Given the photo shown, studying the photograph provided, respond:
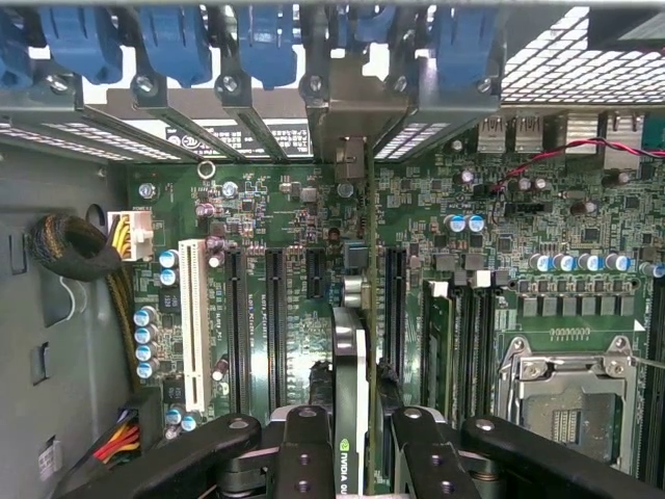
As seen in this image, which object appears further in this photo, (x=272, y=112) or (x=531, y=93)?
(x=531, y=93)

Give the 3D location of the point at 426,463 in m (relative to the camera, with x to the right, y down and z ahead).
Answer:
(0.019, 0.043, 0.083)

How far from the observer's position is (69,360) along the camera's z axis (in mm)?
171

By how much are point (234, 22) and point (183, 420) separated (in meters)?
0.192

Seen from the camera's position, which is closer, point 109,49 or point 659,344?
point 109,49

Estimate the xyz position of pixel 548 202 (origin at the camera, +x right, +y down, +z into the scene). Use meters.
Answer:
(0.111, -0.027, 0.208)

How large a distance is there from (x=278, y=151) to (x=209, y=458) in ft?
0.418

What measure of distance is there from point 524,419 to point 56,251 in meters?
0.234

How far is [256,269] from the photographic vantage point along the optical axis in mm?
211

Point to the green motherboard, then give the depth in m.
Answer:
(282, 301), 0.213 m

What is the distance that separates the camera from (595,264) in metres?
0.206

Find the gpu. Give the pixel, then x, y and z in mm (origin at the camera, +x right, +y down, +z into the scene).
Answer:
[350, 355], at (6, 33, 134)

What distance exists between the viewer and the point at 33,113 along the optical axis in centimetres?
10.0

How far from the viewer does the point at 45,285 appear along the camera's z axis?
156 millimetres

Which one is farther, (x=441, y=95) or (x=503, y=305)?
(x=503, y=305)

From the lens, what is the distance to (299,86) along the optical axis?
0.322ft

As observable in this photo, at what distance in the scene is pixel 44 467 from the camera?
0.155 m

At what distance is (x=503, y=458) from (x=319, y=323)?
13.2cm

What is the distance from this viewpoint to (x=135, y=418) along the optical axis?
0.639 ft
